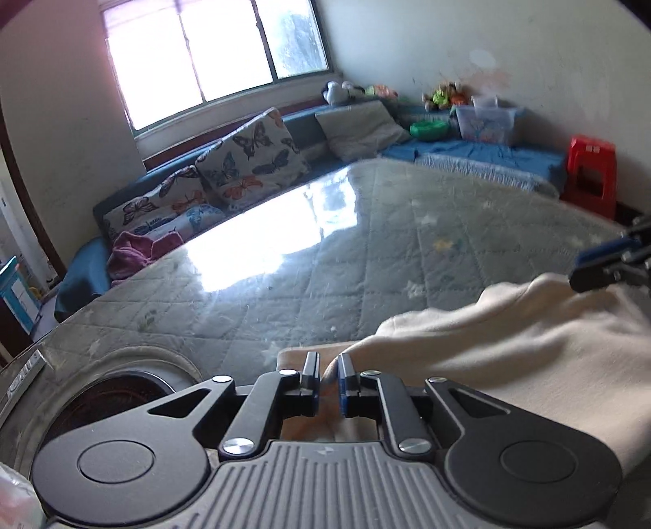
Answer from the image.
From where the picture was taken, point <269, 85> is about 2.35 m away.
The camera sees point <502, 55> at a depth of 1.28 m.
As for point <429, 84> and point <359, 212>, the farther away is point <429, 84>.
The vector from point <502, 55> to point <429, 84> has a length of 0.70 m.
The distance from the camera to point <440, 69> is 1.72 m.
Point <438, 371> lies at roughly 0.16 m from the camera.
